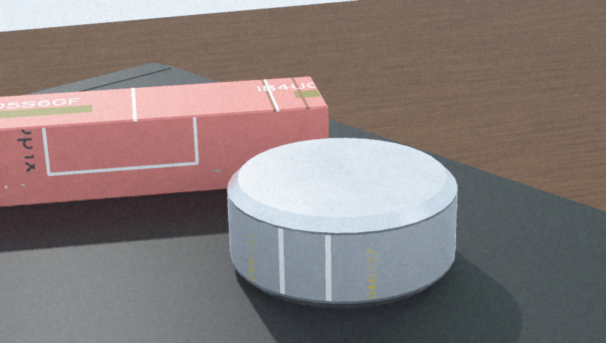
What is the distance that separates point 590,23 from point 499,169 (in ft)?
6.29

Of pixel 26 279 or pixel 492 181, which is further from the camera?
pixel 492 181

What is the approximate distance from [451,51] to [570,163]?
4.402ft

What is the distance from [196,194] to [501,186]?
13.4 centimetres

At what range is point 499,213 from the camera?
46.2 cm

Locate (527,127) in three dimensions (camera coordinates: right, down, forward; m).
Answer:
(0.780, -0.153, 3.885)

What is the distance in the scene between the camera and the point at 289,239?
0.38 m

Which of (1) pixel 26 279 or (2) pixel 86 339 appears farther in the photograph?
(1) pixel 26 279

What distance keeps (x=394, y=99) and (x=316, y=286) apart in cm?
384.2

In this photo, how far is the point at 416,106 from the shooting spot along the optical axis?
4.12 m

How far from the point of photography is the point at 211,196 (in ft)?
1.59

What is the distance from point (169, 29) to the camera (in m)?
5.22

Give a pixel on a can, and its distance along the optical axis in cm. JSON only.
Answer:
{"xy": [342, 221], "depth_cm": 37.6}

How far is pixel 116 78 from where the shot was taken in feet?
2.12

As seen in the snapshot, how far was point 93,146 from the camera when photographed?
18.63 inches

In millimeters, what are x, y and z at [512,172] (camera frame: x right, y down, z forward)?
(659, 3, 3503)

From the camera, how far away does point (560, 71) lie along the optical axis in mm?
4495

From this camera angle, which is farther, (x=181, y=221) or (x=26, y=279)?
(x=181, y=221)
